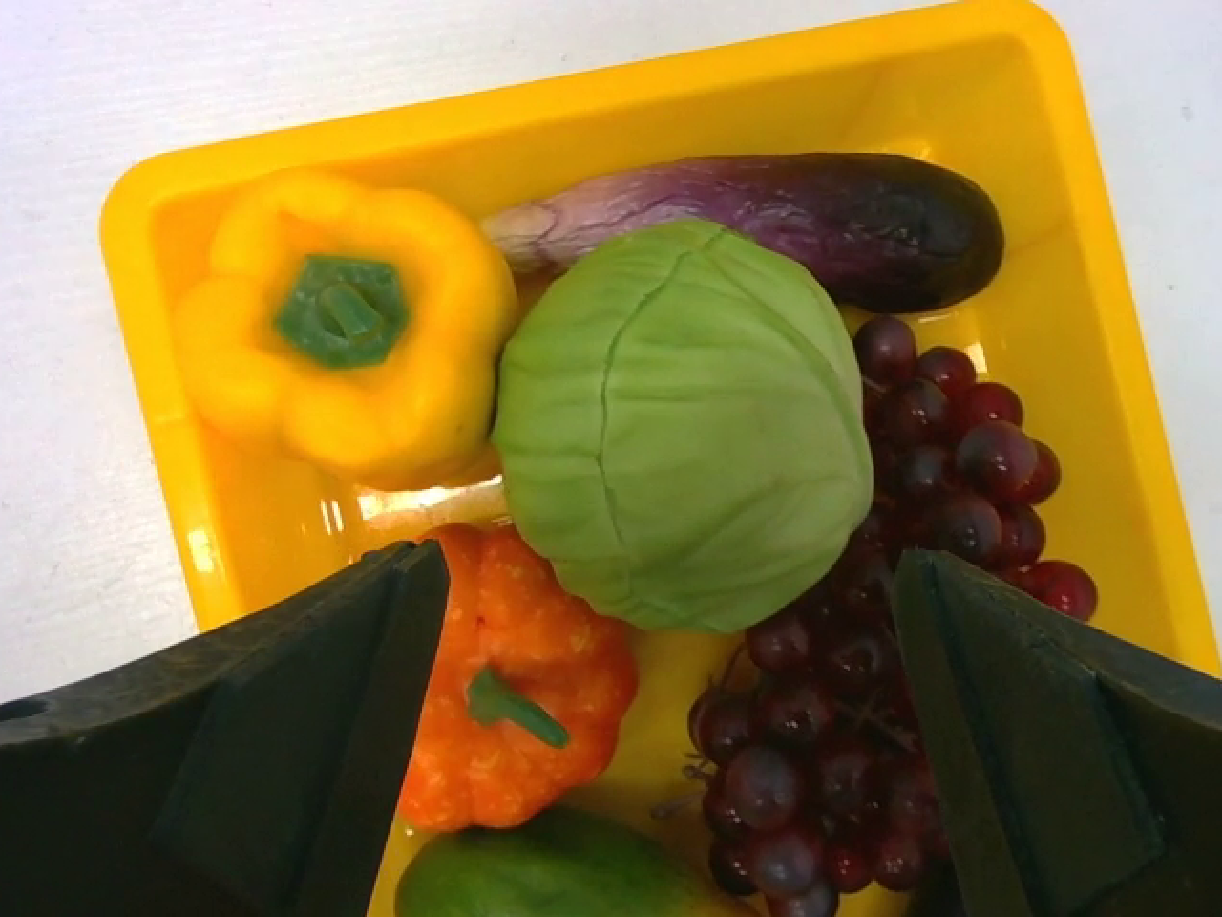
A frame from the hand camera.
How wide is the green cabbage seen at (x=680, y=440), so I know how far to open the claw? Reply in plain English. 3.2 inches or so.
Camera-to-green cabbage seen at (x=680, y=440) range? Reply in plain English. It's roughly 6.6 inches from the lens.
